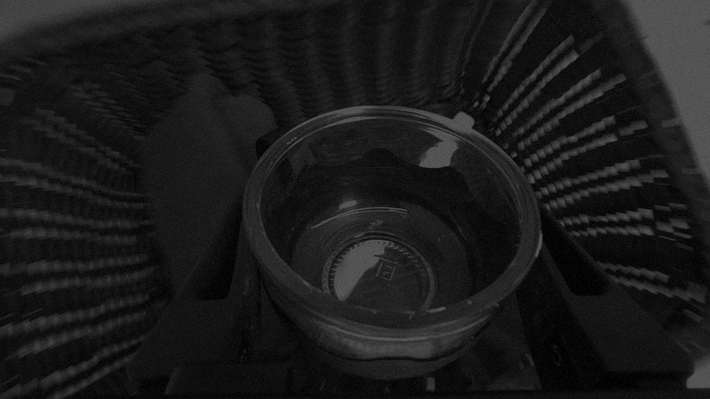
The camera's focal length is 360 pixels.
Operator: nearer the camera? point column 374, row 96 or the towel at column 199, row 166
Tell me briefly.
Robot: The towel at column 199, row 166.
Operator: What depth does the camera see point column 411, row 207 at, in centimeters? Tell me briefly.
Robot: Point column 411, row 207 sits about 13.2 cm away.
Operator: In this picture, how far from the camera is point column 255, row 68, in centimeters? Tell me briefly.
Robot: Depth: 19.2 cm.
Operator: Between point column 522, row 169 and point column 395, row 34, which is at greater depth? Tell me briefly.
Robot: The farther one is point column 522, row 169.
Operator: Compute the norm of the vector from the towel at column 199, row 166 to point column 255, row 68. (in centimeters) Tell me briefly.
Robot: It comes to 6.3 cm.
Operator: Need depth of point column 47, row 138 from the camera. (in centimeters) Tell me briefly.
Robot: The depth is 16.9 cm.
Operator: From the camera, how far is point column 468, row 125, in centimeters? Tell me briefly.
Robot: The camera is 25.2 cm from point column 468, row 125.
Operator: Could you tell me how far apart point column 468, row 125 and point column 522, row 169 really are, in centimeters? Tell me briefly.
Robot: Around 4.8 cm, point to point.
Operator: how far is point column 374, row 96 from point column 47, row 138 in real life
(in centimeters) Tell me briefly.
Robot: The distance is about 17.8 cm.
